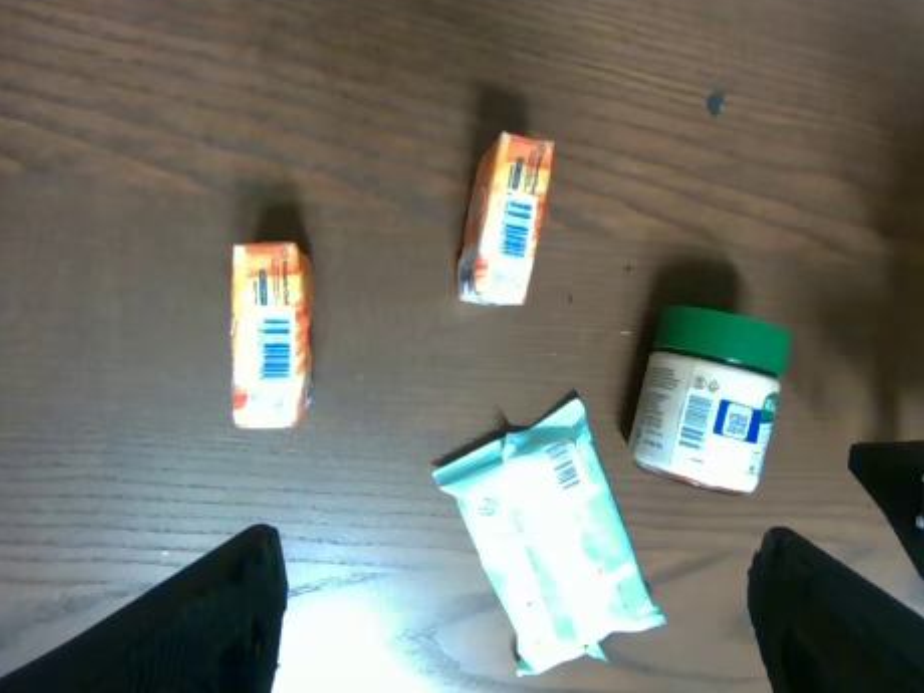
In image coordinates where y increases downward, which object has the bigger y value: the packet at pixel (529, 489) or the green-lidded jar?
the packet
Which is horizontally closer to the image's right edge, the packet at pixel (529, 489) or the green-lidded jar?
the green-lidded jar
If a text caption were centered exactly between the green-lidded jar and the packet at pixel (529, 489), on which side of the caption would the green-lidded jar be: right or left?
right
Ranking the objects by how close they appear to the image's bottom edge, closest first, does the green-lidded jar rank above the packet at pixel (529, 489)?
no
